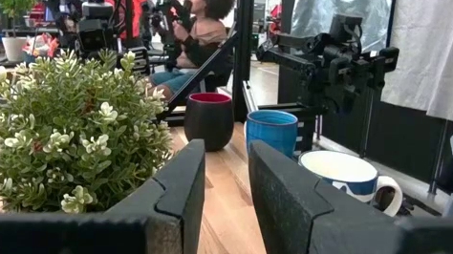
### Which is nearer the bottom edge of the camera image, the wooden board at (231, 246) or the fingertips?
The wooden board at (231, 246).

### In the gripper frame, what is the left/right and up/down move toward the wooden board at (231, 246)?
Right: 0.9 inches; down: 9.2 inches.

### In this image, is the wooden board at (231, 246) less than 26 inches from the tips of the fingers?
Yes.

